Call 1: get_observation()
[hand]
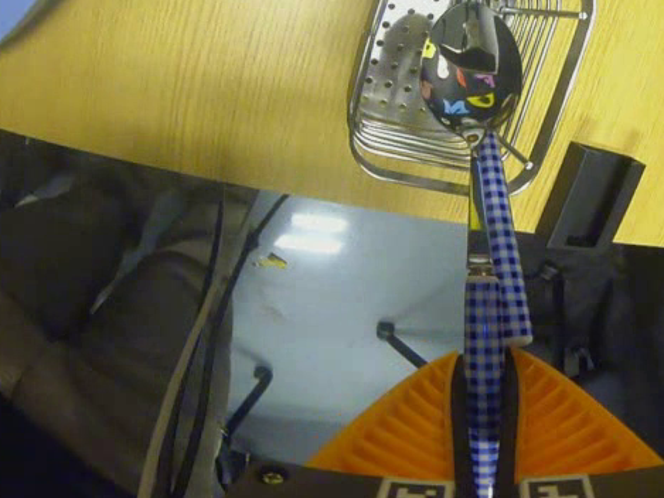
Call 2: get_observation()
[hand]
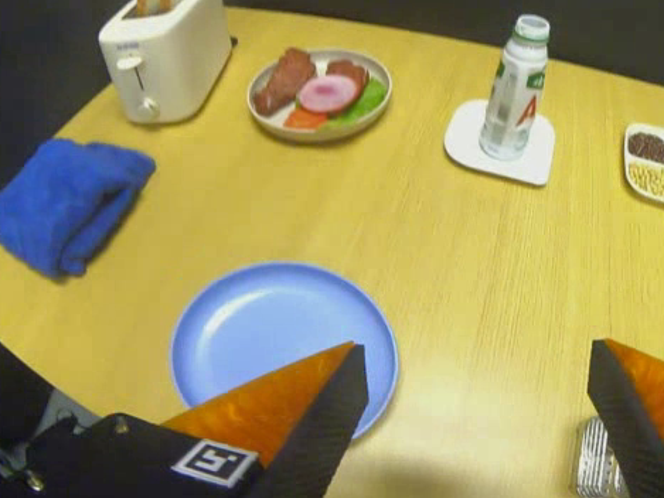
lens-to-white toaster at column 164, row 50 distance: 21 inches.
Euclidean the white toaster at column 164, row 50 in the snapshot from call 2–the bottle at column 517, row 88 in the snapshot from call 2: 17 inches.
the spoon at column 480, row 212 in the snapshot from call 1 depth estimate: 6 inches.
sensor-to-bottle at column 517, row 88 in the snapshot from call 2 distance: 17 inches.
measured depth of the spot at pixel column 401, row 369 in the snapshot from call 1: 60 inches.
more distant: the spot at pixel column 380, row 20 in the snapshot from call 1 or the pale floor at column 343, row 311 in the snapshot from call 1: The pale floor at column 343, row 311 in the snapshot from call 1.
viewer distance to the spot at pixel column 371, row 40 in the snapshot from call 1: 9 inches.
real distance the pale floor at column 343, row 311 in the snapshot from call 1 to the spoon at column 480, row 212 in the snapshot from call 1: 49 inches.
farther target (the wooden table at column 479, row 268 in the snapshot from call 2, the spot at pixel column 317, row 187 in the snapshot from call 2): The spot at pixel column 317, row 187 in the snapshot from call 2.
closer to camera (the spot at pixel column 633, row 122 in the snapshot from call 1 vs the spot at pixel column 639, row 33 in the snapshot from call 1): The spot at pixel column 639, row 33 in the snapshot from call 1.
